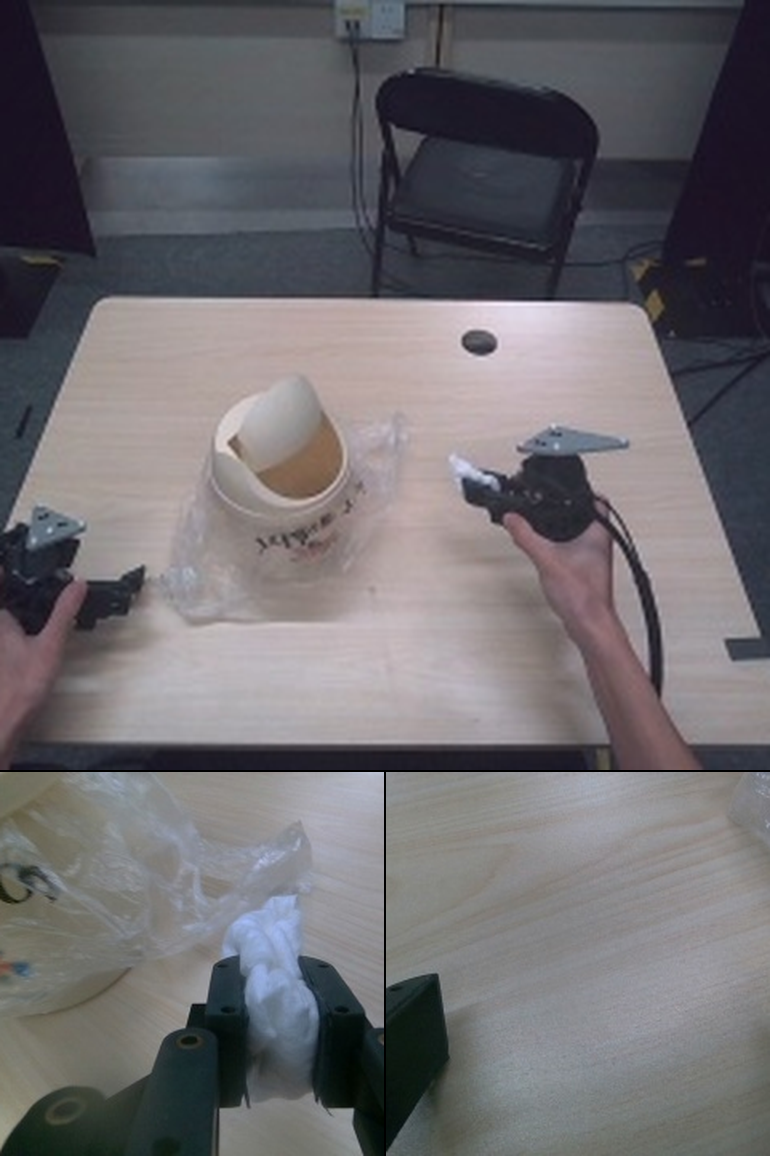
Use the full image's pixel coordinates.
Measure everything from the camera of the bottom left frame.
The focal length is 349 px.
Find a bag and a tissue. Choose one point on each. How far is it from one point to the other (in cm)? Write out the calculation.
Bag: at (100, 892), depth: about 17.0 cm
Tissue: at (277, 1005), depth: about 8.1 cm
Gap across the image: about 8.9 cm
Depth gap = 17.0 - 8.1 = 8.9 cm
Distance = sqrt(gap across the image^2 + depth gap^2) = sqrt(8.9^2 + 8.9^2) = 12.6 cm
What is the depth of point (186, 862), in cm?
23.0
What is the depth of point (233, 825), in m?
0.318
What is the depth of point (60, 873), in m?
0.157
